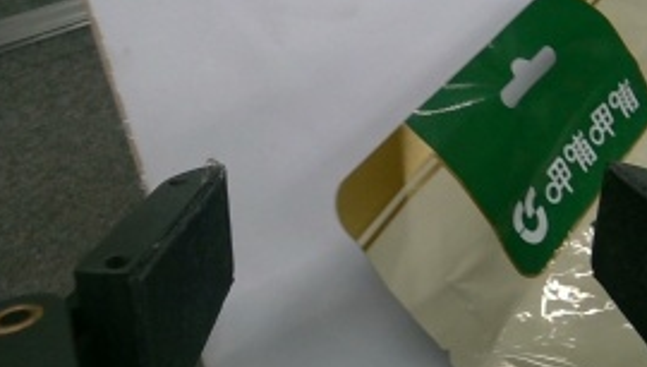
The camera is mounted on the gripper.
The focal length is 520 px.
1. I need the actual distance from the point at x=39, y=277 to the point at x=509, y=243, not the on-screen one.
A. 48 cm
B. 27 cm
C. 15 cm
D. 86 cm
D
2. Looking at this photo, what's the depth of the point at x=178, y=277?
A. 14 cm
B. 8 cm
B
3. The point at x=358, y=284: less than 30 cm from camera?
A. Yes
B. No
A
